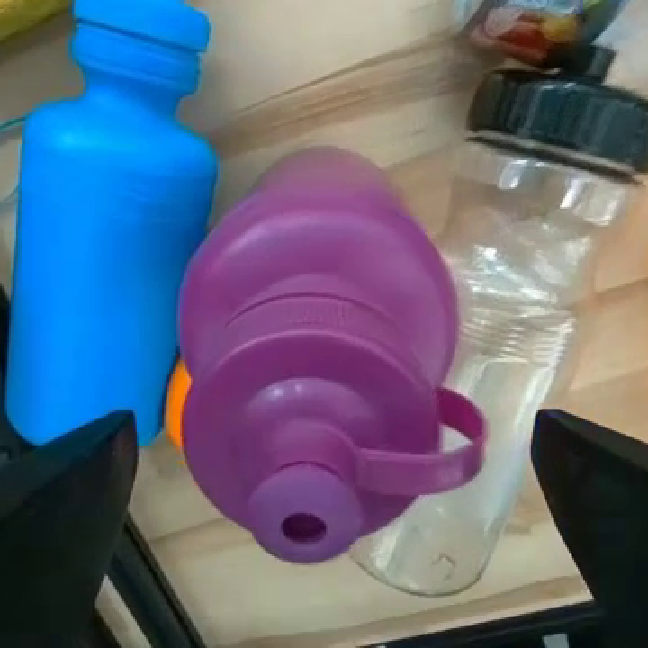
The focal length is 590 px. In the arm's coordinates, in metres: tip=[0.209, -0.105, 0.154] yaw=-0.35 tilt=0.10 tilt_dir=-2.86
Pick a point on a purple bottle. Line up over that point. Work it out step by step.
Purple bottle: pixel (317, 362)
Going straight down, the gripper lands at: (339, 430)
Error right in the picture: about -0.004 m
Error up in the picture: about 0.018 m
Picture right, in the arm's axes = (cos(yaw), sin(yaw)) = (cos(-0.35), sin(-0.35)) = (0.939, -0.343)
Picture up, in the arm's axes = (-sin(yaw), cos(yaw)) = (0.343, 0.939)
Move = error right * picture right + error up * picture up = -0.004 * (0.939, -0.343) + 0.018 * (0.343, 0.939) = (0.002, 0.018) m
New position = tip + move = (0.209, -0.105) + (0.002, 0.018) = (0.211, -0.087) m
Distance to move = sqrt(0.002^2 + 0.018^2) = 0.018 m
Lined up before the move (within 0.02 m)? 0.018 < 0.02, so yes
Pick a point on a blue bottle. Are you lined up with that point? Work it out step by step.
Blue bottle: pixel (92, 236)
Going straight down, the gripper lands at: (339, 430)
Error right in the picture: about -0.089 m
Error up in the picture: about 0.009 m
Picture right, in the arm's axes = (cos(yaw), sin(yaw)) = (cos(-0.35), sin(-0.35)) = (0.939, -0.343)
Picture up, in the arm's axes = (-sin(yaw), cos(yaw)) = (0.343, 0.939)
Move = error right * picture right + error up * picture up = -0.089 * (0.939, -0.343) + 0.009 * (0.343, 0.939) = (-0.080, 0.039) m
New position = tip + move = (0.209, -0.105) + (-0.080, 0.039) = (0.129, -0.066) m
Distance to move = sqrt((-0.080)^2 + 0.039^2) = 0.089 m
Lined up (within 0.02 m)? 0.089 >= 0.02, so no
